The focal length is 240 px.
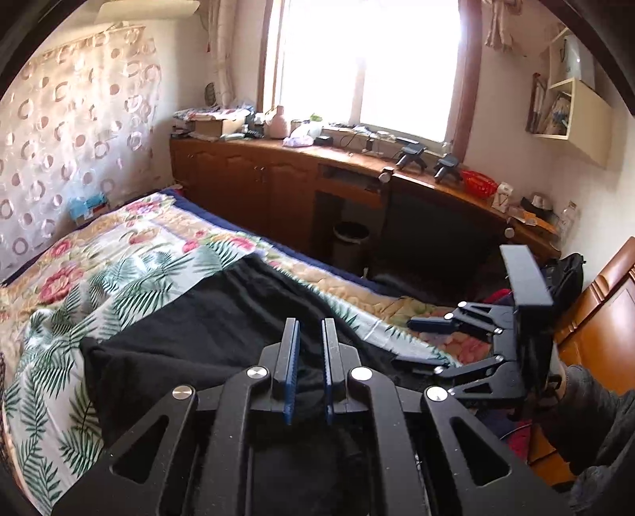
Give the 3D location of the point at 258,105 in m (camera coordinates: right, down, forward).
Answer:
(-0.413, -1.257, 1.579)

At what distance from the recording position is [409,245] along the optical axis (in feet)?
2.65

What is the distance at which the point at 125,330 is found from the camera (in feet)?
0.82

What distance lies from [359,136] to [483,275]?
1097 mm

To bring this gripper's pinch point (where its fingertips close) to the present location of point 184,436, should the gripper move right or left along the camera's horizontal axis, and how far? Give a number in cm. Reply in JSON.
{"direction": "left", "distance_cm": 3.7}

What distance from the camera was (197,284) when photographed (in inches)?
12.32

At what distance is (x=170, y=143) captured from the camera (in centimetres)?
167.8

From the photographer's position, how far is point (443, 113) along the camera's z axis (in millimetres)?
1118

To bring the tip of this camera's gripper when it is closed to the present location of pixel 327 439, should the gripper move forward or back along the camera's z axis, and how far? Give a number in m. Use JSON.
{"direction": "forward", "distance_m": 0.049}

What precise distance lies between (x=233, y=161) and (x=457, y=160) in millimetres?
1357

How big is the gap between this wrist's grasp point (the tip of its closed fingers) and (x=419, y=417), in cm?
7.6

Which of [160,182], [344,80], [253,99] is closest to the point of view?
[344,80]

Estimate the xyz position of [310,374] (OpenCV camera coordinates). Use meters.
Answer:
(-0.002, 0.107, 0.231)

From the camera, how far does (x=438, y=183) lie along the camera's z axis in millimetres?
1054

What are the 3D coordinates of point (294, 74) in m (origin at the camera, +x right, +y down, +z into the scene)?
(-0.130, -1.432, 1.405)

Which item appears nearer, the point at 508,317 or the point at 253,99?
the point at 508,317

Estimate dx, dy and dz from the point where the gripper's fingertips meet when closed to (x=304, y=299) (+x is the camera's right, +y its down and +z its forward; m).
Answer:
(-0.009, 0.004, 0.173)

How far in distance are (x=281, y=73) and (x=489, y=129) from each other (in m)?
1.49

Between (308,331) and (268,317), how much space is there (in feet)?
0.16

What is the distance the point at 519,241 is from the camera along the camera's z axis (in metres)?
0.52

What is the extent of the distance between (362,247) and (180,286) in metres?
1.29

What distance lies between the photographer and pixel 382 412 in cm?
6.1

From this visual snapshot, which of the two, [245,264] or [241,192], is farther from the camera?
[241,192]

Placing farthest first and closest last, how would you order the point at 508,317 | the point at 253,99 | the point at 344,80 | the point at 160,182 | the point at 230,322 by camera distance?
the point at 160,182 > the point at 253,99 > the point at 344,80 > the point at 230,322 > the point at 508,317

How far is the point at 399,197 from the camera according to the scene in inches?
28.11

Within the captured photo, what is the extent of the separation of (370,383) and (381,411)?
13 mm

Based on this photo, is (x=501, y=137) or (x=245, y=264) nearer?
(x=245, y=264)
